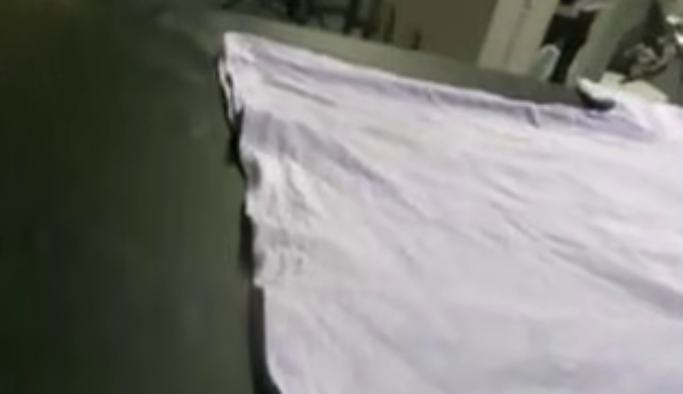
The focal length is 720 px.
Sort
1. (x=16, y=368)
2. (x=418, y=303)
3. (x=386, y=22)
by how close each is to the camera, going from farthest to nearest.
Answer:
(x=386, y=22) > (x=418, y=303) > (x=16, y=368)

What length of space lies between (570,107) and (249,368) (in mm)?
470

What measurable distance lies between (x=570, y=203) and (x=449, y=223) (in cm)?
10.9

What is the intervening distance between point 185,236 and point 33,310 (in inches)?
3.39

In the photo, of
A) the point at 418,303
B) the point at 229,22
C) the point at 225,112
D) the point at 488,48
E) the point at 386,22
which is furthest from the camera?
the point at 386,22

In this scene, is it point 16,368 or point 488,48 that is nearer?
point 16,368

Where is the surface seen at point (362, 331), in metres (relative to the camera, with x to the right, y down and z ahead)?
(0.008, 0.056, 0.296)

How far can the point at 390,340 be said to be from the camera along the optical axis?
11.70 inches

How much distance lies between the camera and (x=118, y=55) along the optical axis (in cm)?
49.5

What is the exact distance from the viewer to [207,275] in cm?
30.5

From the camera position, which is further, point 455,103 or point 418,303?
point 455,103

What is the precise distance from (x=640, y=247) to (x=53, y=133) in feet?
1.125

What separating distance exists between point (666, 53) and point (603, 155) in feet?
6.419

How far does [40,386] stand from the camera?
0.736 ft

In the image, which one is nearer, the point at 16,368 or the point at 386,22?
the point at 16,368

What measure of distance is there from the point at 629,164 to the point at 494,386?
32.4 cm

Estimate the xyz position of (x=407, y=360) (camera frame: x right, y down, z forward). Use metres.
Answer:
(0.026, 0.066, 0.289)

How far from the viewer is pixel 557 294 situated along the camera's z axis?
0.369 meters

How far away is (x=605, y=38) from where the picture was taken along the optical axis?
170.4cm

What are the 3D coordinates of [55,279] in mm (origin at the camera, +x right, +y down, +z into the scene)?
(-114, 33, 274)

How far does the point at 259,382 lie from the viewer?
0.257 meters

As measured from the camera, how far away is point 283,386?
25.2cm

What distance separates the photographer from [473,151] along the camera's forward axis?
0.503 metres
